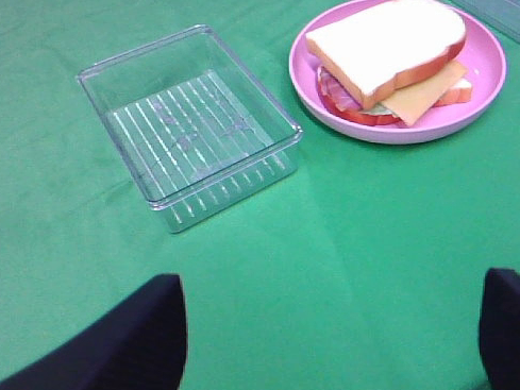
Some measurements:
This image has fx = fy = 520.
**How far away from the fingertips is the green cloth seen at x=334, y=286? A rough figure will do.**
11 inches

